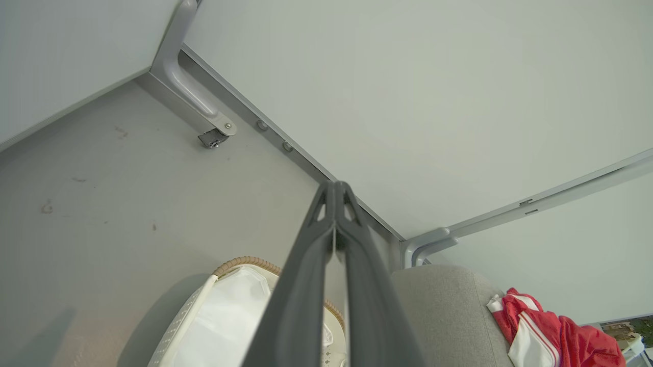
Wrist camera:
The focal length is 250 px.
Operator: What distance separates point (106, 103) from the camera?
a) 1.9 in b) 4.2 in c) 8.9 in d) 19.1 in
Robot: d
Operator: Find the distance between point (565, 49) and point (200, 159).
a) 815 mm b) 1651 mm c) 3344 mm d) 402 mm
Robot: a
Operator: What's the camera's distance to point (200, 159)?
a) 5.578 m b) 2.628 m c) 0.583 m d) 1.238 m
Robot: c
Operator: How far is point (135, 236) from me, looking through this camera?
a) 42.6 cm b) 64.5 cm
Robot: a
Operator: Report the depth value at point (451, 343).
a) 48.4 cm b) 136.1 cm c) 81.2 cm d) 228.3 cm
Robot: a
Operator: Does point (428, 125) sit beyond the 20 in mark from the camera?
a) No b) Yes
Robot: b
